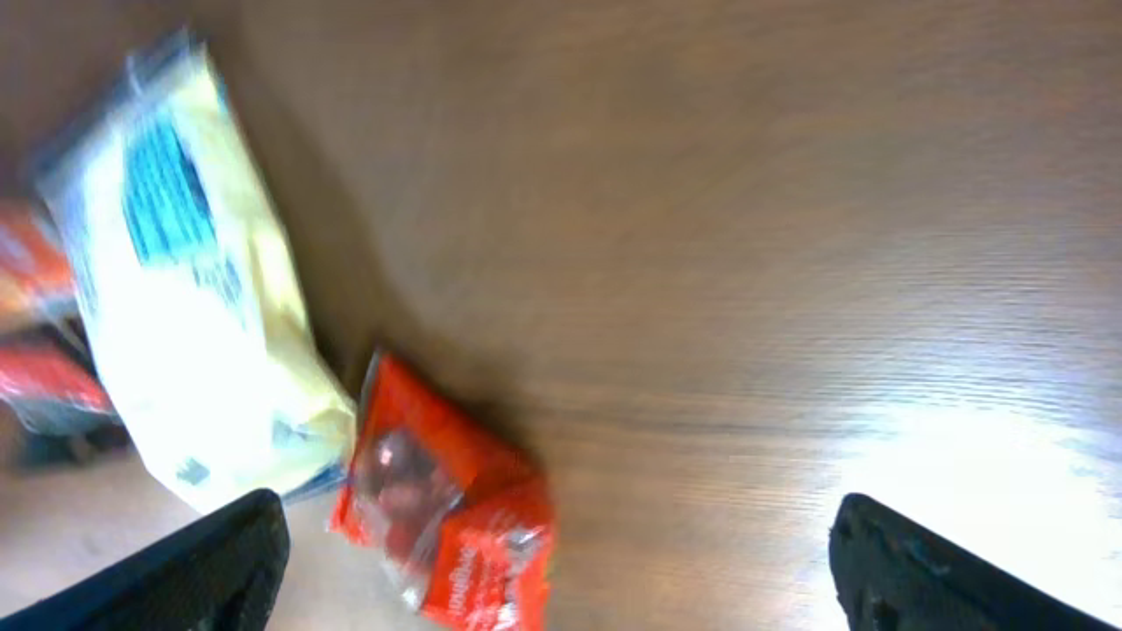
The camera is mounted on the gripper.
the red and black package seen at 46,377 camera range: 341 millimeters
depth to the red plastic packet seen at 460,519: 251 millimeters
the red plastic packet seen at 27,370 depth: 337 millimeters
